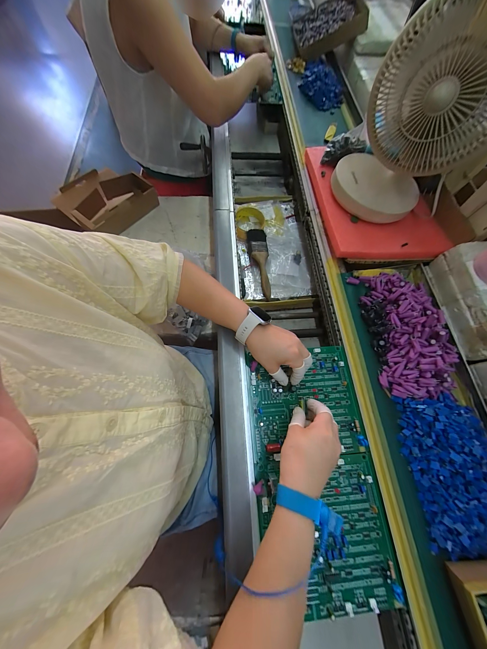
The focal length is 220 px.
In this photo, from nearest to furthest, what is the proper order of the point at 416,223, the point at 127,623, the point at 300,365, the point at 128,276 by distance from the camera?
the point at 127,623
the point at 128,276
the point at 300,365
the point at 416,223

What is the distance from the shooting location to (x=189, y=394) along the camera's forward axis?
15.51 inches

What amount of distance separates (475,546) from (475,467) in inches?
3.85

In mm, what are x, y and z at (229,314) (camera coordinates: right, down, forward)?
(-23, -17, 355)

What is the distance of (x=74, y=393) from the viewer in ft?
0.654

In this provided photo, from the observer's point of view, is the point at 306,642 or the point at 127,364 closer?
the point at 127,364

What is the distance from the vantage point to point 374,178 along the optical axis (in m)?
0.475

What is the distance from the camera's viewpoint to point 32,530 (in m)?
0.156

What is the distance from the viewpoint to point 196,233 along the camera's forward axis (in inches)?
31.10

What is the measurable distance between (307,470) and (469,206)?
601 millimetres

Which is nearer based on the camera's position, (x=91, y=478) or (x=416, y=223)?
(x=91, y=478)

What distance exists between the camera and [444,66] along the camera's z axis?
31.7cm

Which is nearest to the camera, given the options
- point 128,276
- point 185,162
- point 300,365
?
point 128,276

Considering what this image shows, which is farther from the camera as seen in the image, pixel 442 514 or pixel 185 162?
pixel 185 162

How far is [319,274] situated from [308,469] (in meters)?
0.382

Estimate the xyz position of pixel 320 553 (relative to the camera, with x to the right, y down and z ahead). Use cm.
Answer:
(10.6, 31.7, 30.1)

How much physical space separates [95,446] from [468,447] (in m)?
0.498

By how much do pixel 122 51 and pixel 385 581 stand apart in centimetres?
115.8

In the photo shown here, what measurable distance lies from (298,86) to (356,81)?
0.196 metres

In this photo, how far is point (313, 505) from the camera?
9.45 inches

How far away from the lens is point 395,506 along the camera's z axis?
322 millimetres

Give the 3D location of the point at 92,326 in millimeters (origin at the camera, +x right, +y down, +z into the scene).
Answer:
(-159, 3, 231)

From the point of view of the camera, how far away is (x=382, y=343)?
0.403 meters
